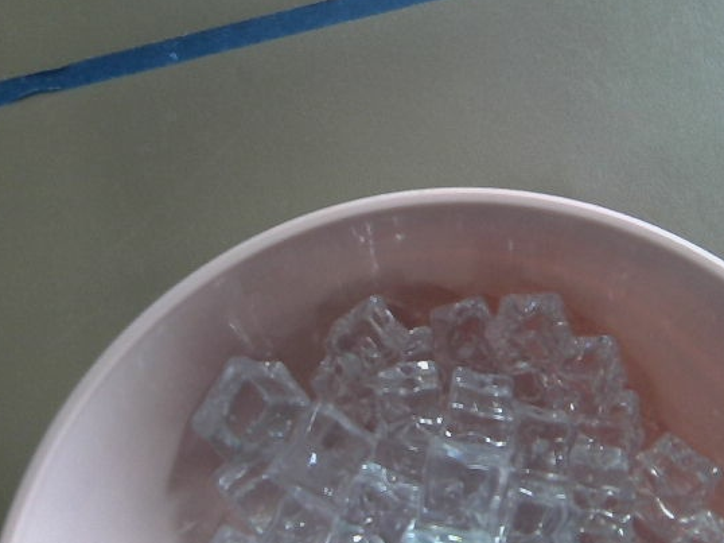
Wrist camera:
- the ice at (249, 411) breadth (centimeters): 2.7
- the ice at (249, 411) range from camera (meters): 0.188
